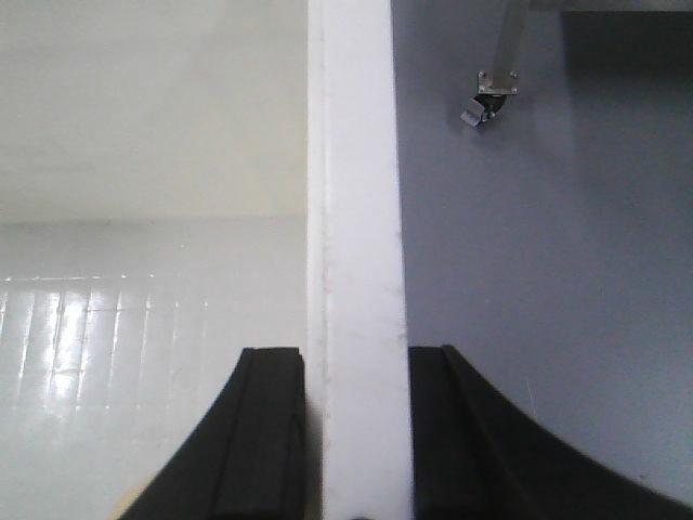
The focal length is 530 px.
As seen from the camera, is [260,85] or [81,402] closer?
[260,85]

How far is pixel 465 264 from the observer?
48.25 inches

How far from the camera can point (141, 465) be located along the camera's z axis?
0.320m

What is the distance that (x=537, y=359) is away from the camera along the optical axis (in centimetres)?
112.2

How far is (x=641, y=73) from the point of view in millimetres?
1396

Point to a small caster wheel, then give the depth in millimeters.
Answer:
(487, 100), 1306 millimeters

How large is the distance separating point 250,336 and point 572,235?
1078mm

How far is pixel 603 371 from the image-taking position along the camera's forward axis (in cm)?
110.1

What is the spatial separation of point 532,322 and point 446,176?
404 millimetres

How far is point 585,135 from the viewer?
1339mm

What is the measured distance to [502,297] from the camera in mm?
1186

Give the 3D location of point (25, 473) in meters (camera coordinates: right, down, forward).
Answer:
(-0.189, 0.137, 0.319)

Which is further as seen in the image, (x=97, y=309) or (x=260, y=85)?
(x=97, y=309)

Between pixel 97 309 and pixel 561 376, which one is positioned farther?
pixel 561 376

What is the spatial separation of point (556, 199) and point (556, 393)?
1.485 feet

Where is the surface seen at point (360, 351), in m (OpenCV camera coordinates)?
(0.003, 0.019, 0.091)

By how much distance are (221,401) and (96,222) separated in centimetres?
27.1

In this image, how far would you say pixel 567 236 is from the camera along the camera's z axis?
1.233 metres
